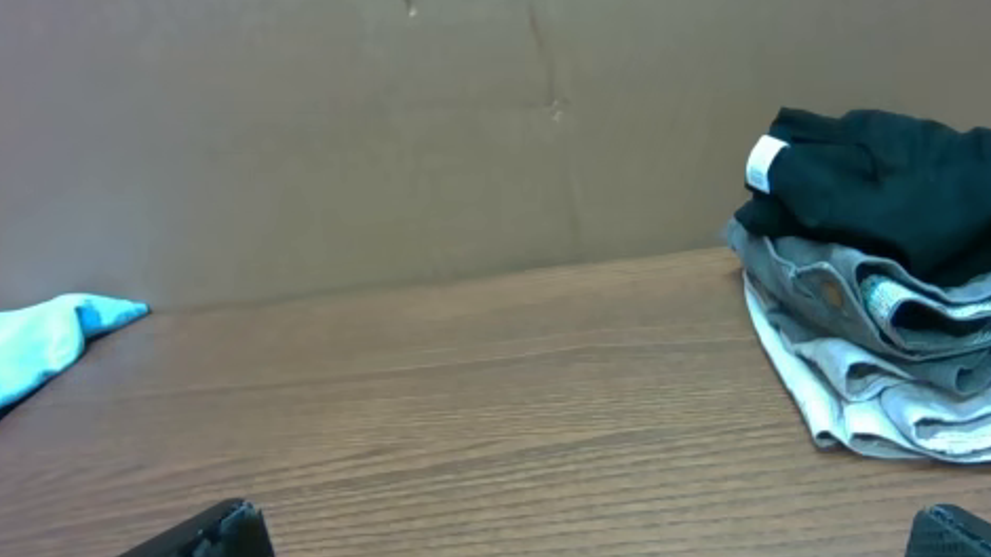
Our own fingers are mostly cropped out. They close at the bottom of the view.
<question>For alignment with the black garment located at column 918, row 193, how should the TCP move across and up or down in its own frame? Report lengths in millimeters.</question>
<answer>right 178 and down 36</answer>
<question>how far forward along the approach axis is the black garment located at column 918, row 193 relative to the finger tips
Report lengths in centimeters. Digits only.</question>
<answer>28.8</answer>
